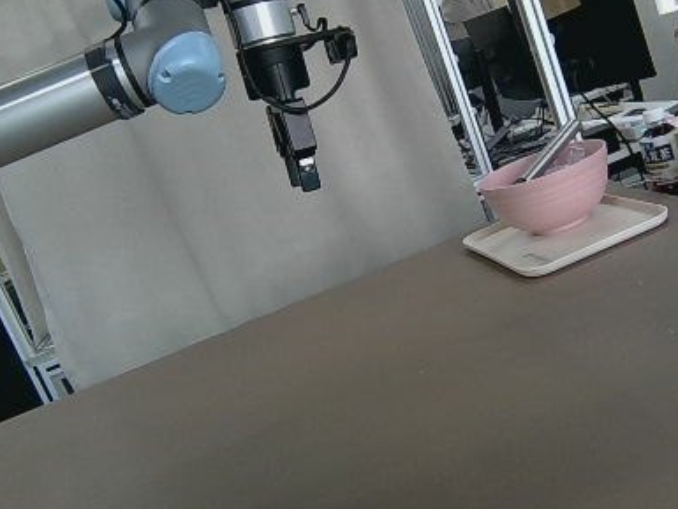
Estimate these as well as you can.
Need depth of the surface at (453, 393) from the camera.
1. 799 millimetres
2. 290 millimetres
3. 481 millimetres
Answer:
1
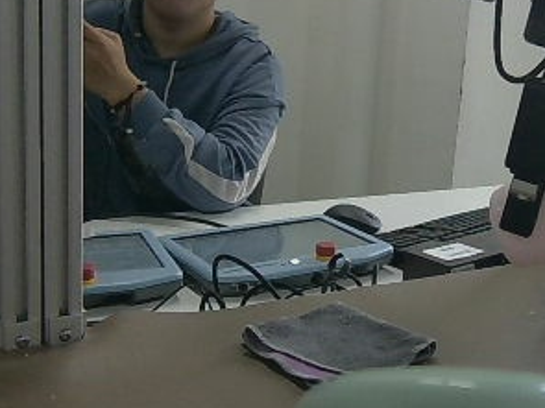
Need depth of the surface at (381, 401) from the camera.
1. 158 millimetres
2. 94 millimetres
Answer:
2
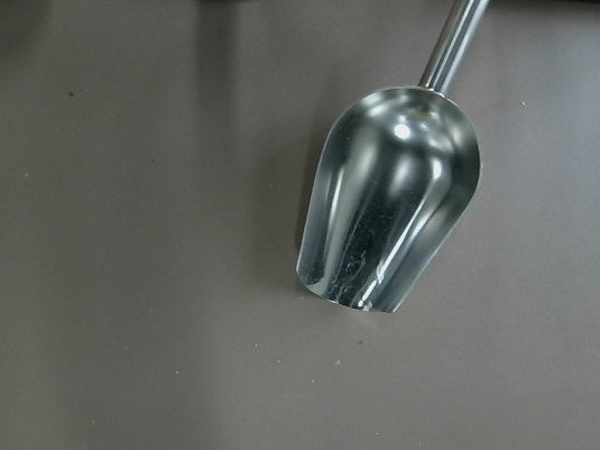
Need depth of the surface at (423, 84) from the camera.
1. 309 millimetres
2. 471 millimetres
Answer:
1
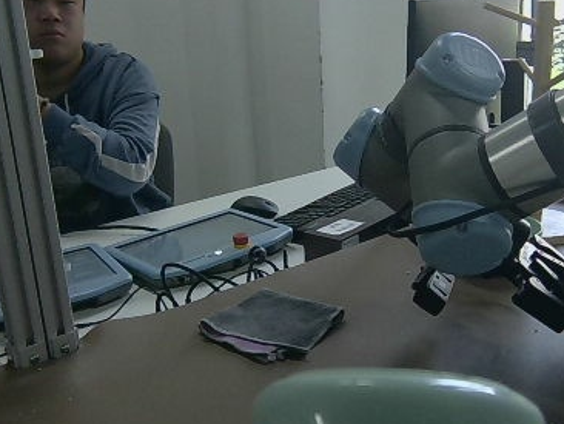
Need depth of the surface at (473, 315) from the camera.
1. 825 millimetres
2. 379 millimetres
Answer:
1
